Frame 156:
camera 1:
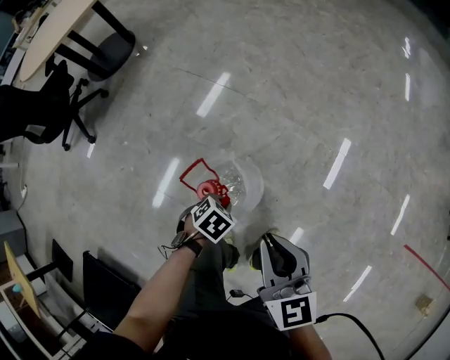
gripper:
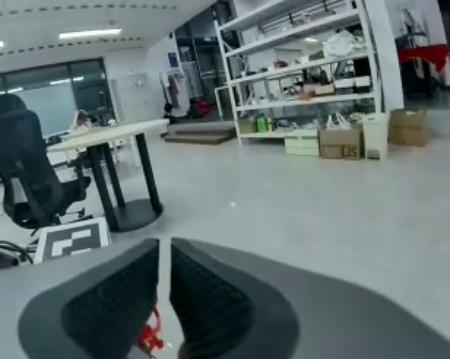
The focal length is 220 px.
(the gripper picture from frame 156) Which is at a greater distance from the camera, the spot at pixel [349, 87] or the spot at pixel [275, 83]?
The spot at pixel [275, 83]
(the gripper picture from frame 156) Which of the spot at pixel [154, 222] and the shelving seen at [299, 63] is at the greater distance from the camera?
The shelving seen at [299, 63]
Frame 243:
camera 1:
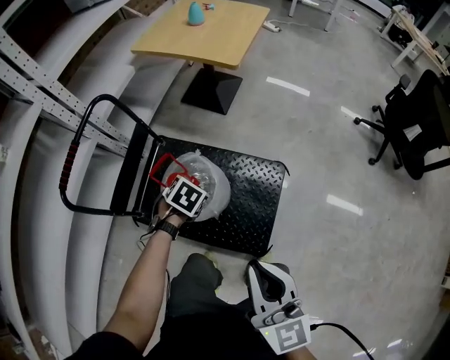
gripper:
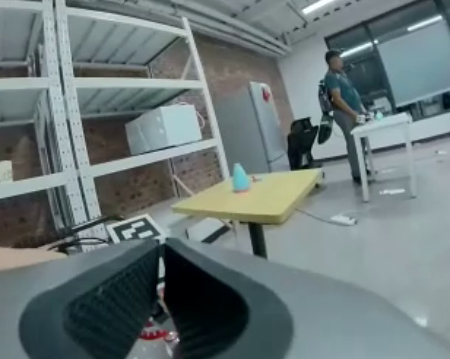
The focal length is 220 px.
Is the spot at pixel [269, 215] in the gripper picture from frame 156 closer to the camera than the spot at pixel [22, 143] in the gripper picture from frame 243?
No
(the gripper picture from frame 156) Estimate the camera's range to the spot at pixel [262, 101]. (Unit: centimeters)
About 318 cm
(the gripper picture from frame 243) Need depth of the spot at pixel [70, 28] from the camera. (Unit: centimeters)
About 85 cm
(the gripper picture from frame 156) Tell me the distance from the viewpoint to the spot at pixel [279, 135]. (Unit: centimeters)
About 299 cm
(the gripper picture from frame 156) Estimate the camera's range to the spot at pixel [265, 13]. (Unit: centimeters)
About 252 cm
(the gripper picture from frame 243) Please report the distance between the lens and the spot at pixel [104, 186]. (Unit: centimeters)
About 151 cm
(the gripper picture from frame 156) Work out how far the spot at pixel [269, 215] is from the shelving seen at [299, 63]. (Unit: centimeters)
About 192 cm
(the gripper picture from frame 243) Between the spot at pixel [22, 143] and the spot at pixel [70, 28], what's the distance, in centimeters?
About 83 cm
